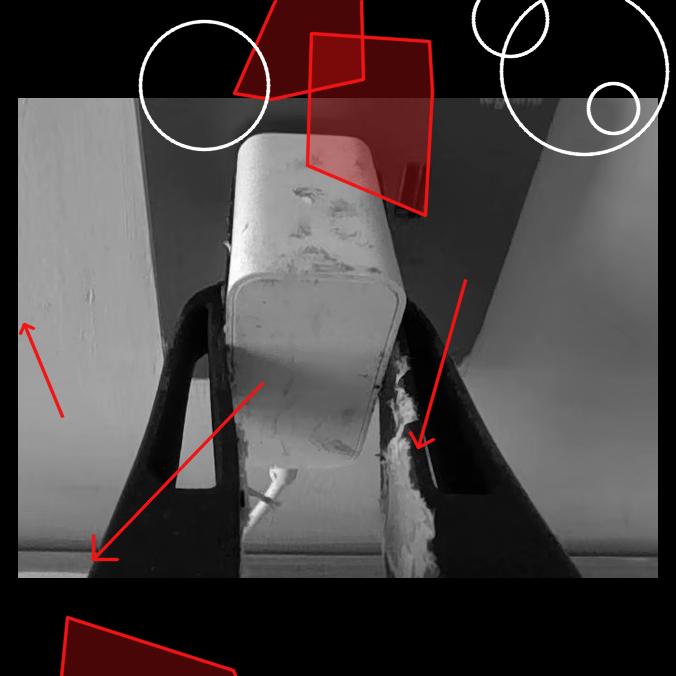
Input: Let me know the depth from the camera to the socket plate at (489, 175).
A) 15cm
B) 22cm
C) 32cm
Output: A) 15cm
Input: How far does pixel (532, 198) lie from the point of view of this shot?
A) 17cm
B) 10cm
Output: A) 17cm
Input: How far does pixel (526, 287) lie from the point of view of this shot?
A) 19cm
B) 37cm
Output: A) 19cm
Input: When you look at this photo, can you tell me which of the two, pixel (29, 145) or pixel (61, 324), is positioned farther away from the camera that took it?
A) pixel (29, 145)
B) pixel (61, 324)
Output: B) pixel (61, 324)
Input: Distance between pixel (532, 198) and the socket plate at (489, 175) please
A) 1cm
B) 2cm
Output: B) 2cm
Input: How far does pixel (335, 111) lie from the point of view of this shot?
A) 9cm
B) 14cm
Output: B) 14cm
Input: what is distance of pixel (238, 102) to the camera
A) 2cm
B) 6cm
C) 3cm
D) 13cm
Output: D) 13cm
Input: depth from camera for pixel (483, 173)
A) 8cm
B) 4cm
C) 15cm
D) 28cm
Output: C) 15cm
